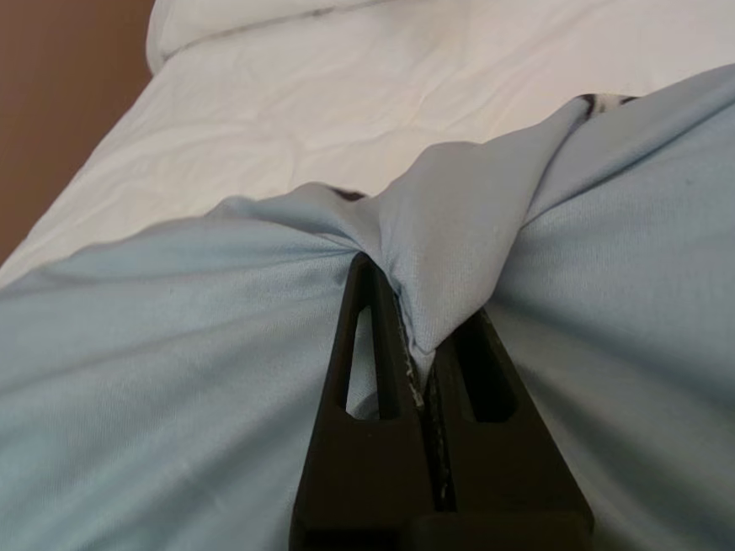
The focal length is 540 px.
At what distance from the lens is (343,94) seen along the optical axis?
2.947 ft

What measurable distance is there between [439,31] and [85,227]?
0.694 meters

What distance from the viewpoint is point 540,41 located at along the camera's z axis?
0.791 meters

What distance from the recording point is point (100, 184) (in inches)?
39.78

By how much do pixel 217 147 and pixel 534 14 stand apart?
0.559 m

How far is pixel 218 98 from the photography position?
1.041m

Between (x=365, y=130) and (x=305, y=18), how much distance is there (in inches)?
14.45

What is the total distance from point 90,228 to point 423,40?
64.7 centimetres

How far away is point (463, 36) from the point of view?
866 mm

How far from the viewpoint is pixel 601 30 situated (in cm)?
75.7

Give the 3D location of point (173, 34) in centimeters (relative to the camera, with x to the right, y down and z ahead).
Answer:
(-41.8, -51.5, 115.4)

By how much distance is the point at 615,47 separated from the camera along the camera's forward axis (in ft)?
2.380

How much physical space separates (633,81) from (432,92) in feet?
0.905

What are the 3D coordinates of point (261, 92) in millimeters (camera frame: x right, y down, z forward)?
(-197, -336, 996)

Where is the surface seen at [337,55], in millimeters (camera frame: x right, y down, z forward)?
(-56, -394, 973)

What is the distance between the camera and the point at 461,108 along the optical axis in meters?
0.770

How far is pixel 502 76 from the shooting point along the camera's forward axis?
2.545 ft
